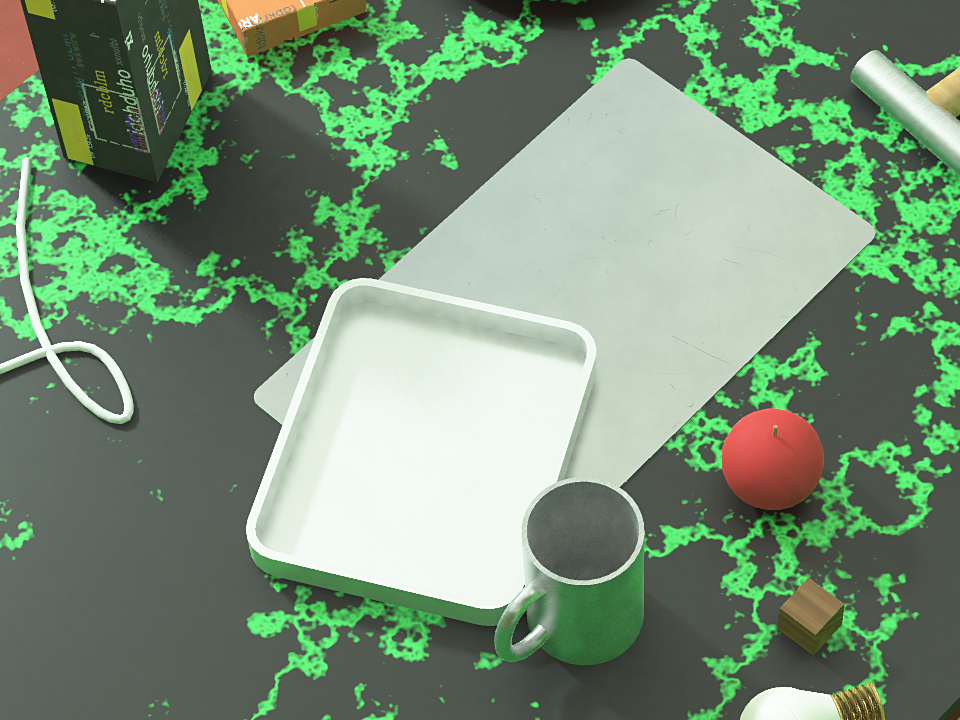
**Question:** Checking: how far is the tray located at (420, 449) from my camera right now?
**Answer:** 1.84 m.

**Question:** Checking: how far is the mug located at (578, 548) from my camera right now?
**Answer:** 1.78 m.

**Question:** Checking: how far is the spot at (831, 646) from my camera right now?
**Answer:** 1.77 m.

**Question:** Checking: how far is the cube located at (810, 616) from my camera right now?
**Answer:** 1.75 m.

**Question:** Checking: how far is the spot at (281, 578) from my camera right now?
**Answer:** 1.81 m.

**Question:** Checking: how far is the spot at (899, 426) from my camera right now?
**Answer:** 1.84 m.

